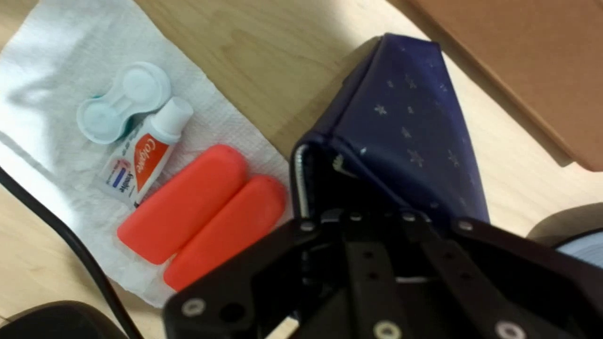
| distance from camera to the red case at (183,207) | 0.235 meters |
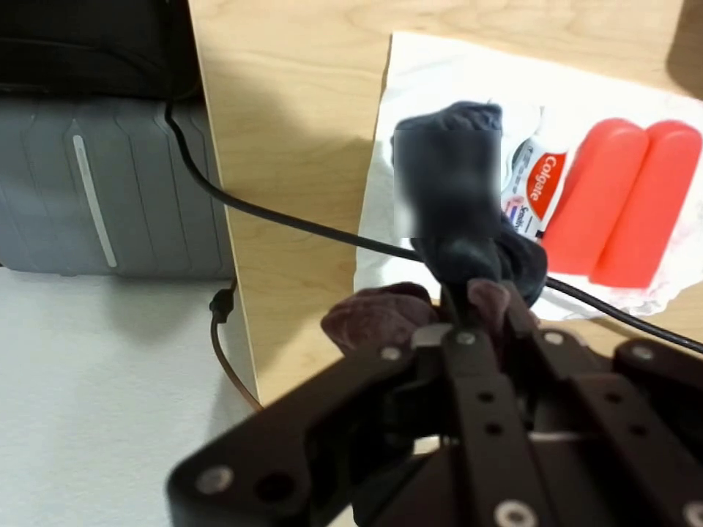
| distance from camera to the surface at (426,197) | 0.166 meters |
